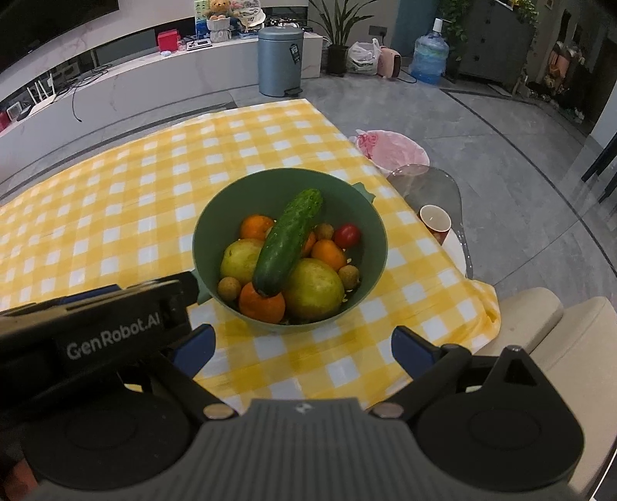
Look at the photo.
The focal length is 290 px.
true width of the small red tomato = 30 mm
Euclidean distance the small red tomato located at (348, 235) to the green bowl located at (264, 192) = 110 mm
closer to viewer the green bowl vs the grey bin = the green bowl
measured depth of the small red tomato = 320 mm
